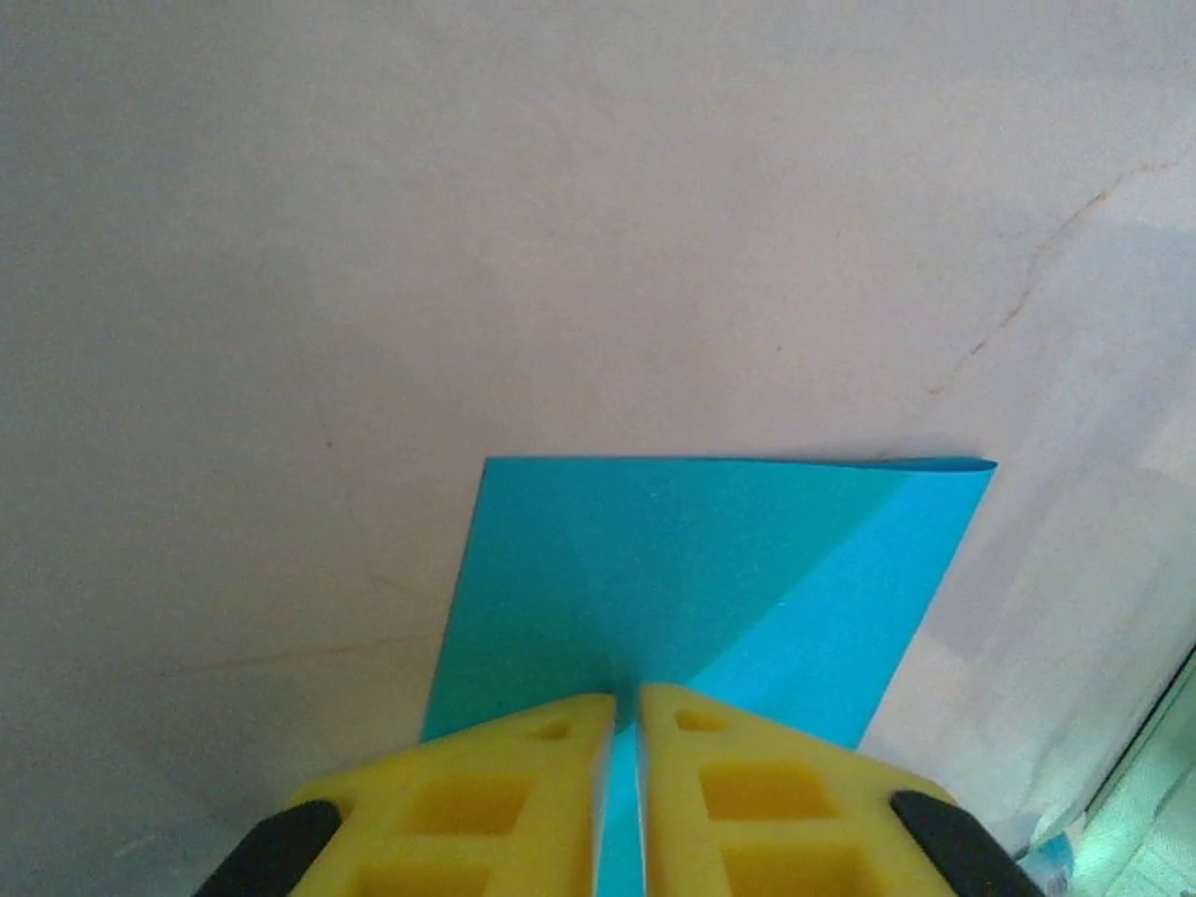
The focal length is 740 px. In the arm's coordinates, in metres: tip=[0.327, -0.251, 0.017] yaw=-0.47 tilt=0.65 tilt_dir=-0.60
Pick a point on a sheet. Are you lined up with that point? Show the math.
Sheet: pixel (711, 580)
Going straight down, the gripper lands at: (609, 719)
Gap right in the image ≈ 0.016 m
Gap up in the image ≈ 0.016 m
Image right, in the arm's axes = (cos(yaw), sin(yaw)) = (cos(-0.47), sin(-0.47)) = (0.892, -0.453)
Image up, in the arm's axes = (-sin(yaw), cos(yaw)) = (0.453, 0.892)
Move = gap right * image right + gap up * image up = 0.016 * (0.892, -0.453) + 0.016 * (0.453, 0.892) = (0.022, 0.007) m
Target = tip + move = (0.327, -0.251) + (0.022, 0.007) = (0.349, -0.244) m
Length of the move = sqrt(0.022^2 + 0.007^2) = 0.023 m
Lined up (within 0.02 m)? 0.023 >= 0.02, so no
